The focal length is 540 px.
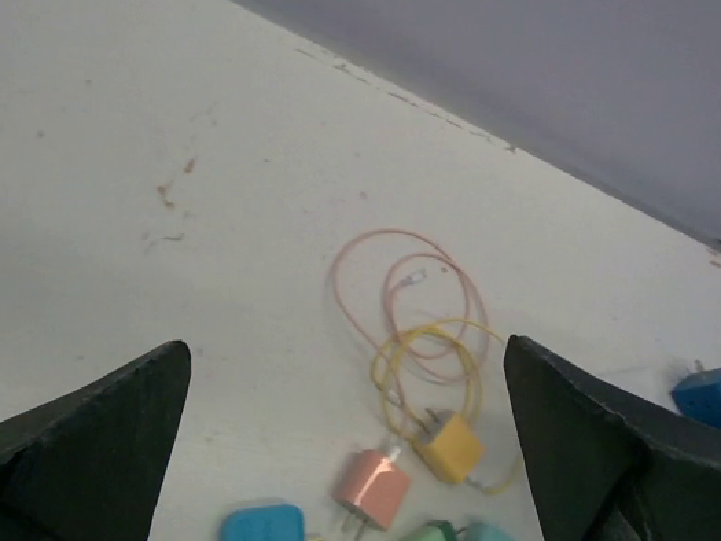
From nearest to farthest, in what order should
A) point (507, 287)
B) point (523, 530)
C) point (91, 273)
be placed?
point (91, 273), point (523, 530), point (507, 287)

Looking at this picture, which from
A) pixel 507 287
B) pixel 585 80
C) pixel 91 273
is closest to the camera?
pixel 91 273

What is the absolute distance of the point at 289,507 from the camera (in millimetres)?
369

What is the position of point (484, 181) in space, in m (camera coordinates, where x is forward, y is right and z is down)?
(0.606, 0.141, -0.101)

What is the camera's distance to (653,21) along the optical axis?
1.734 ft

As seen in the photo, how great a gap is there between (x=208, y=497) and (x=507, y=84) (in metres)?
0.538

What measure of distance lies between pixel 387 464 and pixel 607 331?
0.348m

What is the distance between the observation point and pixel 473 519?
0.445m

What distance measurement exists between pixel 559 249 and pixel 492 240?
10.4cm

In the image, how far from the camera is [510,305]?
554 mm

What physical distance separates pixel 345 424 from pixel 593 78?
1.570ft

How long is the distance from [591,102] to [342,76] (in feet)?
1.011

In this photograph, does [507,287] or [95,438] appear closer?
[95,438]

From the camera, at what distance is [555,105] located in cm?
64.8

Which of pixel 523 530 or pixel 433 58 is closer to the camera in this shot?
pixel 523 530

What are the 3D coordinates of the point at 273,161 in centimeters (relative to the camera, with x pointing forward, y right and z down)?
(48.4, -7.8, -9.9)

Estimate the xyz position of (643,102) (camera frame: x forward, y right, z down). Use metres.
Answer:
(0.621, 0.339, -0.201)

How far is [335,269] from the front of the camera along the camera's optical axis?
1.549 ft

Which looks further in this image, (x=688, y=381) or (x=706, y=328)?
(x=706, y=328)

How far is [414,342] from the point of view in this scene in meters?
0.483

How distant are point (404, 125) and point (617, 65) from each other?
25.0cm

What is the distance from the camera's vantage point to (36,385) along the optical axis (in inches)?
13.45

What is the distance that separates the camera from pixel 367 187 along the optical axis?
0.523 metres
